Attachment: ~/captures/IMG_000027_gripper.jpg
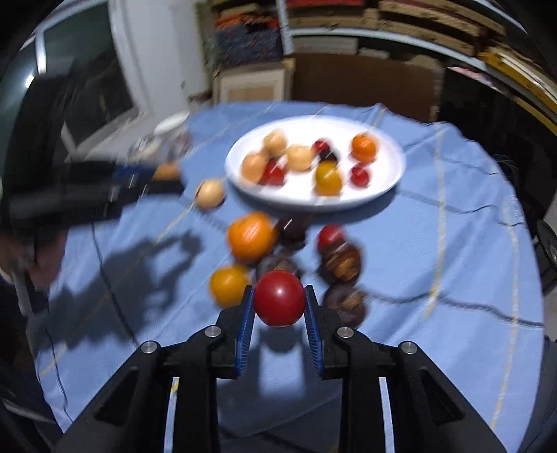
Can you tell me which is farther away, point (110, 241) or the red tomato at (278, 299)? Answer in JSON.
{"value": "point (110, 241)"}
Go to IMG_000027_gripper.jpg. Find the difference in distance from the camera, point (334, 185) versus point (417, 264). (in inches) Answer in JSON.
{"value_in": 1.6}
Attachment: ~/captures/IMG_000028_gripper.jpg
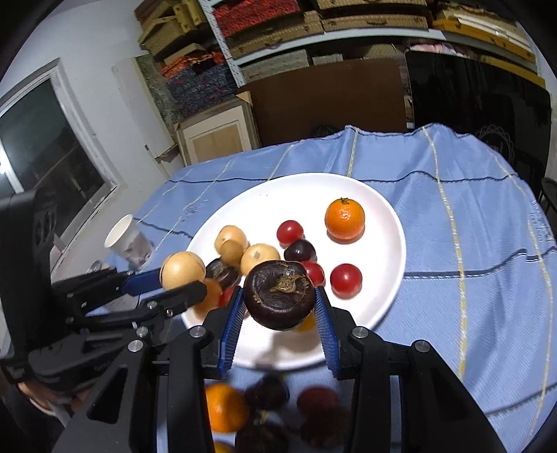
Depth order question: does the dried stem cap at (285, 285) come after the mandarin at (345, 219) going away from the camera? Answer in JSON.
{"value": false}
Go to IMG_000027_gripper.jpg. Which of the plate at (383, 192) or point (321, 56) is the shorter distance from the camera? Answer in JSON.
{"value": "plate at (383, 192)"}
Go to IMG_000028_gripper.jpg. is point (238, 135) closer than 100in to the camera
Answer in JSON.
{"value": true}
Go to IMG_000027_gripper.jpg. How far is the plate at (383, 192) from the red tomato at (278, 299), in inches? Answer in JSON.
{"value_in": 6.8}
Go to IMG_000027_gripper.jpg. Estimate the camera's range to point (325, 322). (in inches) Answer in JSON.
{"value_in": 3.4}
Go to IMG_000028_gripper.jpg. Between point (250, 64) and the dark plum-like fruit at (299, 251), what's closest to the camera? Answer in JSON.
{"value": "dark plum-like fruit at (299, 251)"}
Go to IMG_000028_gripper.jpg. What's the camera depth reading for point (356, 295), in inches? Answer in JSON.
{"value_in": 7.3}
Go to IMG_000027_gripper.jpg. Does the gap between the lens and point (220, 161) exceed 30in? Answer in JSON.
{"value": false}
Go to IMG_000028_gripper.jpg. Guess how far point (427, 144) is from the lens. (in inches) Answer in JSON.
{"value_in": 11.3}
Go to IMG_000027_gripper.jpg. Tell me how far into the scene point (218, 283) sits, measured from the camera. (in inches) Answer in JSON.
{"value_in": 6.6}
